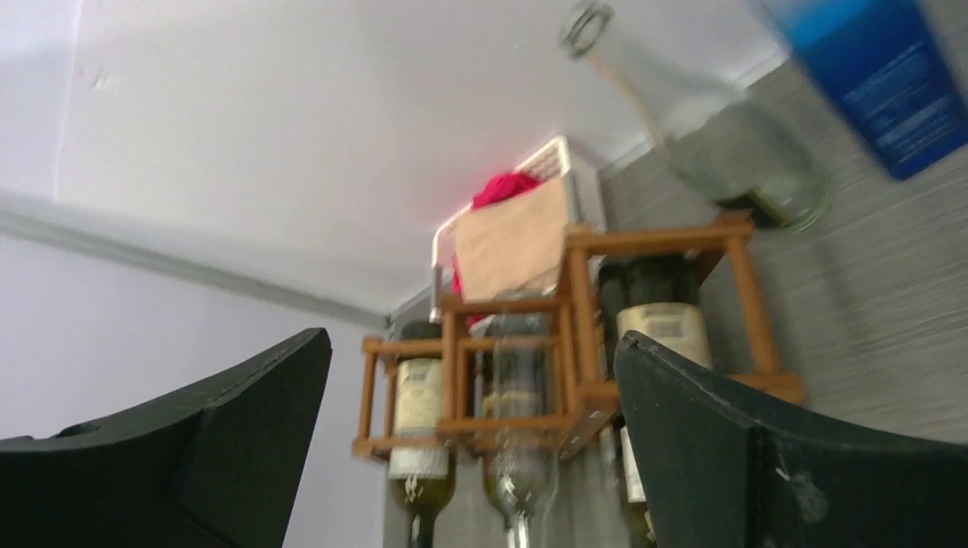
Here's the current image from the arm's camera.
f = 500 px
How far must I push the gripper forward so the fingertips line up with the square blue bottle seen at (869, 54)?
(1) 38.9 centimetres (2) 6.8 centimetres (3) 12.2 centimetres (4) 21.8 centimetres
(4)
For alignment with the wine bottle seen at (646, 284), is a rightward move of the end effector required?
(1) No (2) Yes
(2)
Is the square blue bottle seen at (869, 54) on the left or right of the gripper as seen in the photo?
(1) left (2) right
(2)
How far forward must the end effector still travel before its fingertips draw level with the wine bottle seen at (646, 284)?
(1) 14.5 centimetres (2) 28.2 centimetres
(1)
